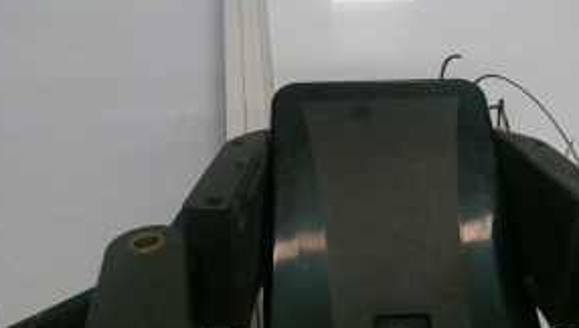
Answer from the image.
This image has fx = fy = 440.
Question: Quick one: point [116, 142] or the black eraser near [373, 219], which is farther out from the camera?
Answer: Point [116, 142].

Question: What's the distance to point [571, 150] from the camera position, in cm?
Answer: Around 15.4 centimeters.

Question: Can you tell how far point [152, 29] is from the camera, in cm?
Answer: Around 18.9 centimeters.

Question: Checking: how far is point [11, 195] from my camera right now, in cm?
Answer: Around 15.2 centimeters.

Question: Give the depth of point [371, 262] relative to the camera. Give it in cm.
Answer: Around 7.8 centimeters.

